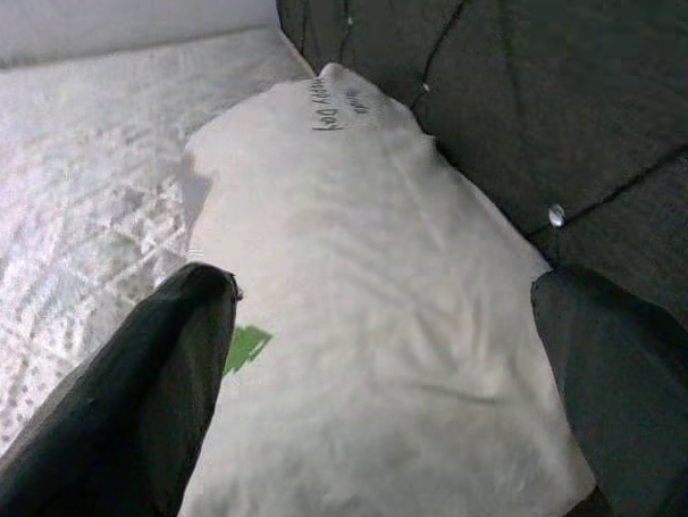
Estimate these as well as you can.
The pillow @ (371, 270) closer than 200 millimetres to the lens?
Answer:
nope
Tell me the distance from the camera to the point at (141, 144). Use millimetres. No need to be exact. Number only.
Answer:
860
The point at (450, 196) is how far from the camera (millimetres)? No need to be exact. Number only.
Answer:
412
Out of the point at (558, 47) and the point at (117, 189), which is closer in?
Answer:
point at (558, 47)
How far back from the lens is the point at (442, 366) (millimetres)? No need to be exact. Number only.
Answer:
310
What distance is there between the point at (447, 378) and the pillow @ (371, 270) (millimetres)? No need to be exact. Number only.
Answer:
97
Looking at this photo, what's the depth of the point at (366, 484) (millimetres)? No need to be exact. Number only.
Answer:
308
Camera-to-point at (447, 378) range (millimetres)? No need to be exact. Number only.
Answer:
306
